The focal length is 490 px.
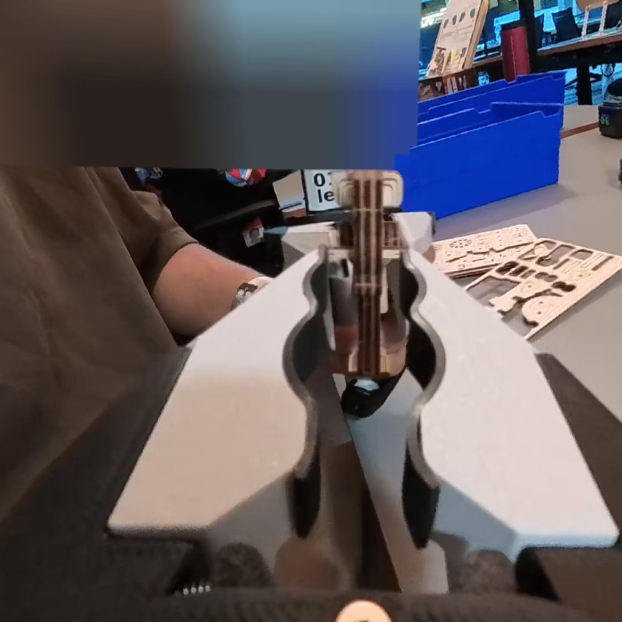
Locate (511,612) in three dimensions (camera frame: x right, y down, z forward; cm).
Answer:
(2.2, 3.2, 5.0)

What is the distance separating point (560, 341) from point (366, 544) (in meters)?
0.197

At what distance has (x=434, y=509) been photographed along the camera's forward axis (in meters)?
0.071

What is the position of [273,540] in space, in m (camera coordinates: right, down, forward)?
(-0.004, 0.033, 0.074)

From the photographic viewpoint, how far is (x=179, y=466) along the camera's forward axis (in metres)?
0.075

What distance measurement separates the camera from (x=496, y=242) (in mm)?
484

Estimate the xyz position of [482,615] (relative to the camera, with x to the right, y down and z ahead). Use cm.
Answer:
(1.9, 3.2, 5.0)

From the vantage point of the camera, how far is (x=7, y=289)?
263mm

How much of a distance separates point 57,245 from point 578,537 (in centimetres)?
31.9

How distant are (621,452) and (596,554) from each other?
0.060 feet

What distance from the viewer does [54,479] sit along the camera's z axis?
7.5cm

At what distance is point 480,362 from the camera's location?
8.8 cm

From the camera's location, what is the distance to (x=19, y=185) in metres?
0.308

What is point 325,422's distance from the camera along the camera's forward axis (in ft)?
1.110

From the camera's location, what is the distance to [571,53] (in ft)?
8.674
